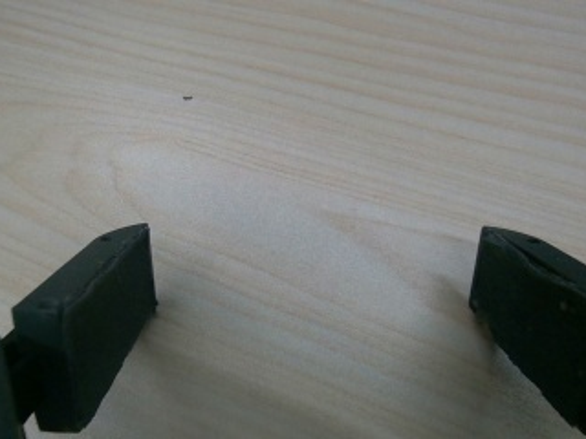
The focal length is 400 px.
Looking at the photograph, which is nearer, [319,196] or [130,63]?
[319,196]

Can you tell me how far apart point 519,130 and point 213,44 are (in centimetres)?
11.1

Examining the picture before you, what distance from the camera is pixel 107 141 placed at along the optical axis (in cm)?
12.5

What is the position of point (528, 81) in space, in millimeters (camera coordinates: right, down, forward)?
(83, -49, 143)

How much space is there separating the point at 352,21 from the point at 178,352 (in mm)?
137

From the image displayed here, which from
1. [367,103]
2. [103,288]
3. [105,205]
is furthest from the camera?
[367,103]

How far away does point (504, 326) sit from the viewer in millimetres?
82

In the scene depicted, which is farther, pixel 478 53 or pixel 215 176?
pixel 478 53

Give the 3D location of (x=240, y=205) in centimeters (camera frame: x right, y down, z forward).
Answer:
(-1.5, -0.4, 11.5)

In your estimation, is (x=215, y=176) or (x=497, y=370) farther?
(x=215, y=176)

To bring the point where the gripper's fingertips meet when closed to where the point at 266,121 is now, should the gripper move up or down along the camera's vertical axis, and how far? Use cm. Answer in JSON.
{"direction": "up", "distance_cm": 3.9}

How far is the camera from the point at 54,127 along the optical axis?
0.127 metres

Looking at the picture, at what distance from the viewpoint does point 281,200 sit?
11.6 cm

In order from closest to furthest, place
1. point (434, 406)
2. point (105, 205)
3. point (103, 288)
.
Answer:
1. point (103, 288)
2. point (434, 406)
3. point (105, 205)

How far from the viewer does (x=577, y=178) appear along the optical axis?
123mm

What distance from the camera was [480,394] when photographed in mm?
93

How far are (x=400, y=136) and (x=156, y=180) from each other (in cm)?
7.8

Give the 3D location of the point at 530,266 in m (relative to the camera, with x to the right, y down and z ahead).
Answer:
(0.043, 0.009, 0.074)

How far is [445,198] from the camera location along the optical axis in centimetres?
11.8

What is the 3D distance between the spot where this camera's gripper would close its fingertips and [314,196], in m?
0.014

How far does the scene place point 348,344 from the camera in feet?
0.318

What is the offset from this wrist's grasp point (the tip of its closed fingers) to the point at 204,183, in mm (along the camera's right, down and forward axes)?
(-31, -17, 6)

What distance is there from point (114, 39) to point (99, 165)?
2.37 inches

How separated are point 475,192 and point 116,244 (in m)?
0.099

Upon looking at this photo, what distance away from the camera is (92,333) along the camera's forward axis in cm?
6.0

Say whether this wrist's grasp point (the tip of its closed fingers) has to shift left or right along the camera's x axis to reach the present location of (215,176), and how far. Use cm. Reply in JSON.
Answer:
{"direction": "left", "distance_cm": 2.8}

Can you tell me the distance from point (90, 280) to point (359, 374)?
0.063m
